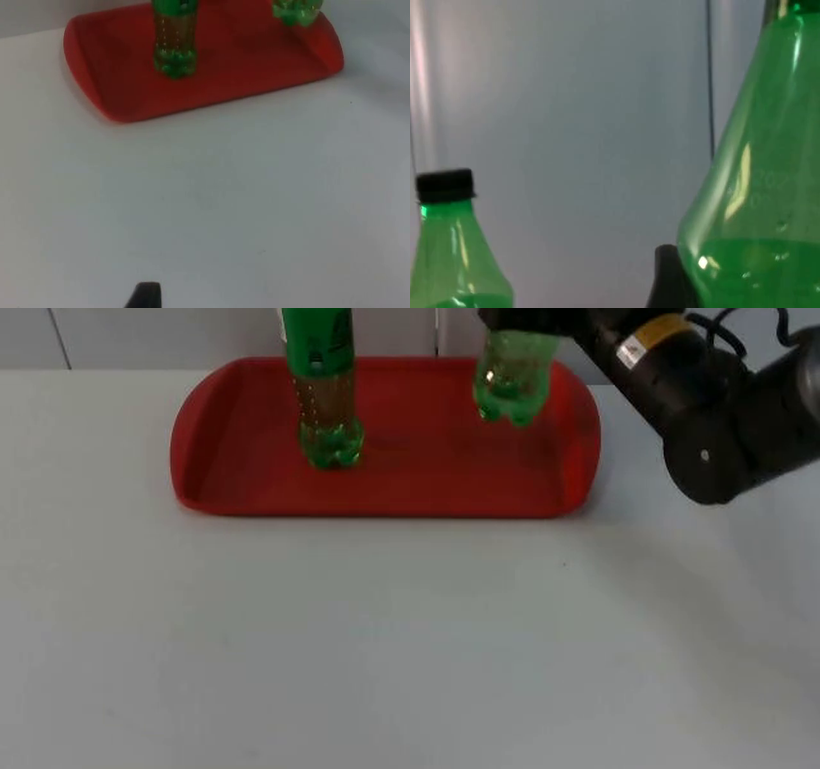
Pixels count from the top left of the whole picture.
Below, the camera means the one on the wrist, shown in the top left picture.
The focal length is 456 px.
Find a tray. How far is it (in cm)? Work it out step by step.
Pixel: (231, 82)
Opposite edges: (72, 74), (333, 28)
Size in the image = sqrt((333 - 72)**2 + (74 - 28)**2) = 265 px
Physical size ~ 38.5 cm
Depth = focal length * physical size / size in the image = 456 * 38.5 / 265 = 66.2 cm
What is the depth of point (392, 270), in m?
0.451
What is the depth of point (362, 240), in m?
0.473
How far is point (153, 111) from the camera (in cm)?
58.6
